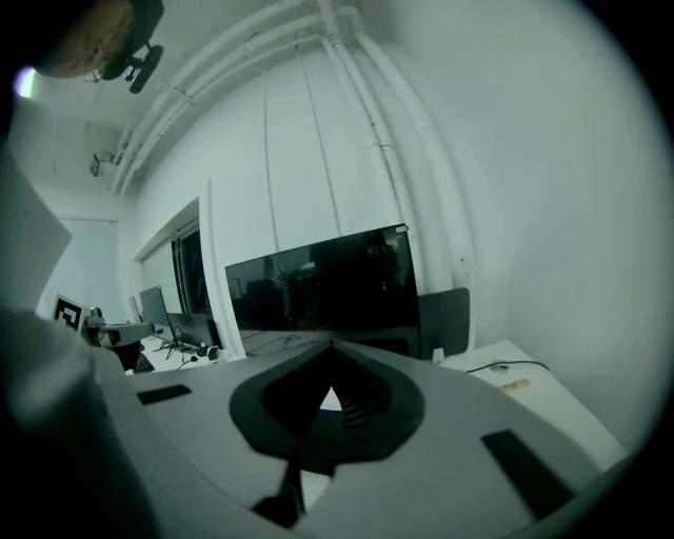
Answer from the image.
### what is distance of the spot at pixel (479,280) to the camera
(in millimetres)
Approximately 490 millimetres.

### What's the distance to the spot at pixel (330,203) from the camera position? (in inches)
It's roughly 25.7 inches from the lens.

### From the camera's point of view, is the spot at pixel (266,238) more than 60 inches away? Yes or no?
No.

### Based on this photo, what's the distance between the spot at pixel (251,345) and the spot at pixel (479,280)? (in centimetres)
My estimate is 91.0 centimetres.

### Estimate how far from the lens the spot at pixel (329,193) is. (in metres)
It's about 0.651 metres away.

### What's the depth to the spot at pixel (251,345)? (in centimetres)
Estimated at 53.0 centimetres.

